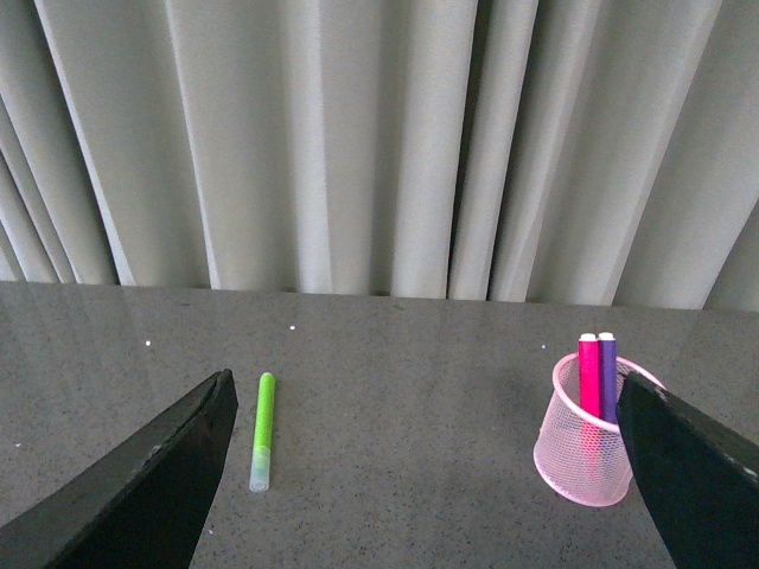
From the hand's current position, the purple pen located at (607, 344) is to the right.
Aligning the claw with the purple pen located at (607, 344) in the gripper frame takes 16.2 centimeters right and 14.1 centimeters down.
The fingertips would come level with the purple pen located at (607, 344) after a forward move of 20.7 centimeters.
